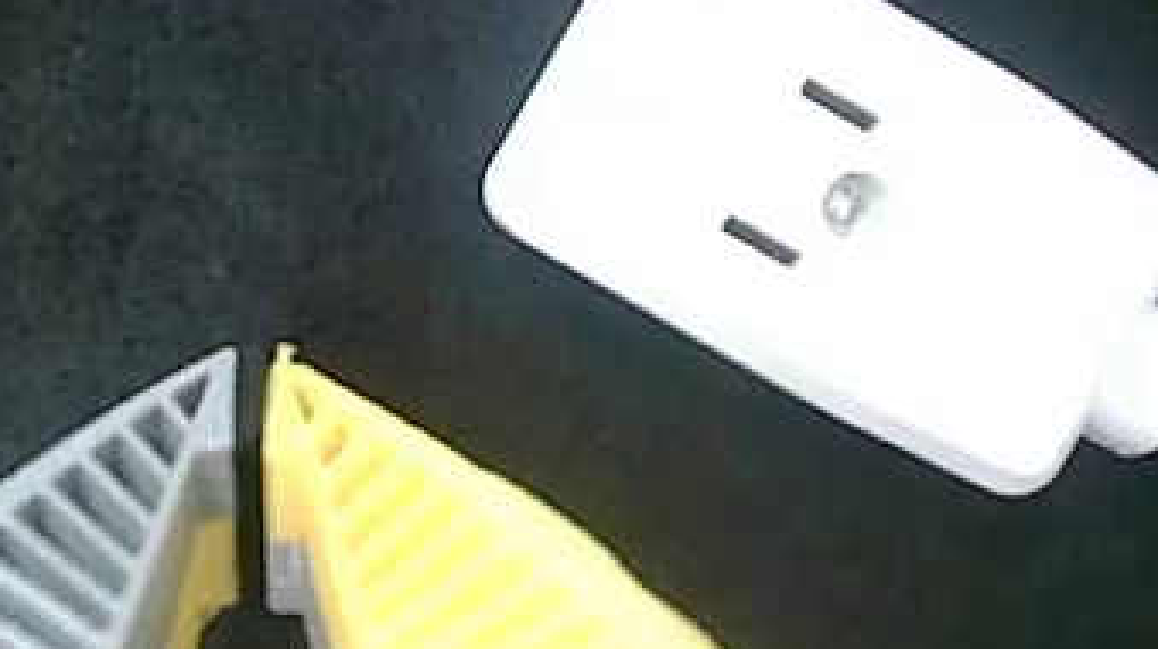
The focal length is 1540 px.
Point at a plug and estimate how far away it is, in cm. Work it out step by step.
Location: (760, 152)
Edges: (784, 386), (973, 54)
Size in the image = sqrt((973 - 784)^2 + (386 - 54)^2) = 382 px
Physical size ≈ 2.8 cm
Distance from the camera = focal length * physical size / size in the image = 1540 * 2.8 / 382 = 11.3 cm
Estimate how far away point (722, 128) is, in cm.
11.5
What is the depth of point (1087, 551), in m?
0.133
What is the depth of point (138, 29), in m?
0.130
